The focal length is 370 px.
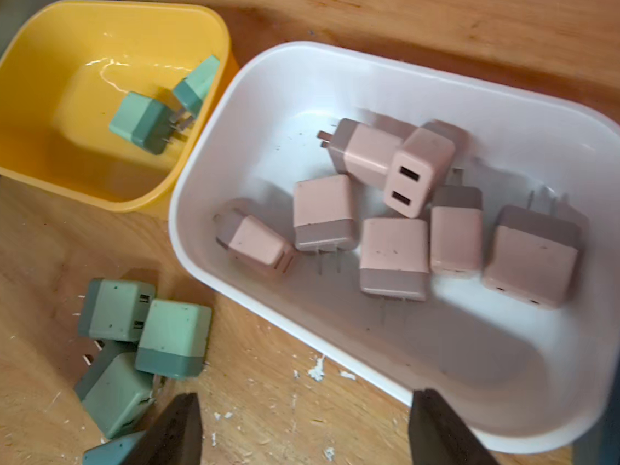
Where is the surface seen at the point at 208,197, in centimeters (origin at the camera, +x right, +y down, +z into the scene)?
(-7.2, -2.4, 25.9)

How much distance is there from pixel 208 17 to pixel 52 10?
179 millimetres

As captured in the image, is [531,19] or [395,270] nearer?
[395,270]

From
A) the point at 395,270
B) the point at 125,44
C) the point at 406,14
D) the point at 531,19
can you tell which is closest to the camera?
the point at 395,270

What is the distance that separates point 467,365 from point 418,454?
5.98 inches

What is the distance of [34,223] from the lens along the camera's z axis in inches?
14.04

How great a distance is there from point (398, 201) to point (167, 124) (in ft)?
0.707

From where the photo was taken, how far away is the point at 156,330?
0.263 meters

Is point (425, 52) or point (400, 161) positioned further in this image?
point (425, 52)

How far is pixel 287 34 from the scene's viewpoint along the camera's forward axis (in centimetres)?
33.3

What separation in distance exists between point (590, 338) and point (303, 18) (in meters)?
0.313

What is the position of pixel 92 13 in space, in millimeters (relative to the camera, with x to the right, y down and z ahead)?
(-204, -192, 328)

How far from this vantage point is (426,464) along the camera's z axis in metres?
0.092

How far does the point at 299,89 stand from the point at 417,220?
5.13 inches

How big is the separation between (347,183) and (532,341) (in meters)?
0.141

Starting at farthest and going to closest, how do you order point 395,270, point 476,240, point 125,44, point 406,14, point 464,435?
1. point 125,44
2. point 406,14
3. point 395,270
4. point 476,240
5. point 464,435

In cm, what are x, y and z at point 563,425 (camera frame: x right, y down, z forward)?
(10.3, 7.2, 15.7)

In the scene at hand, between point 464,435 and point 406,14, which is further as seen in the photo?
point 406,14

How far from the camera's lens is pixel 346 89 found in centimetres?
26.1

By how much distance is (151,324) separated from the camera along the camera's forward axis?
26.5 centimetres

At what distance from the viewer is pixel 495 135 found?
22.7 cm

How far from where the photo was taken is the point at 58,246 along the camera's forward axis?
34.2 centimetres

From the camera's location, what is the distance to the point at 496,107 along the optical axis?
0.674 feet
